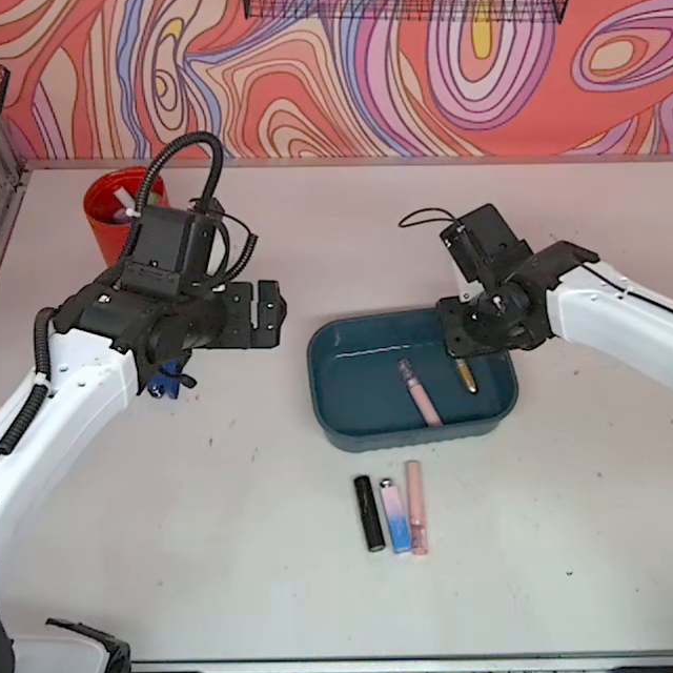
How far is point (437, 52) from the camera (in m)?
1.121
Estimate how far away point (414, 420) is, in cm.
95.4
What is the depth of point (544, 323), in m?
0.670
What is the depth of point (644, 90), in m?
1.163
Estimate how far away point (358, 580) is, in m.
0.849
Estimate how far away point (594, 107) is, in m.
1.195
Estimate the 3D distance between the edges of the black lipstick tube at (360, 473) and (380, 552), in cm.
8.7
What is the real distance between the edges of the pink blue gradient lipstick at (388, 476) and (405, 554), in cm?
8.4
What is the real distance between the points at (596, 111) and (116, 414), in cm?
91.1
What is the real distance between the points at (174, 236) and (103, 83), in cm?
60.9
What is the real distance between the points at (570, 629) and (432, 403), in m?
0.283
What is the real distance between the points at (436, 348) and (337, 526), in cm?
25.9
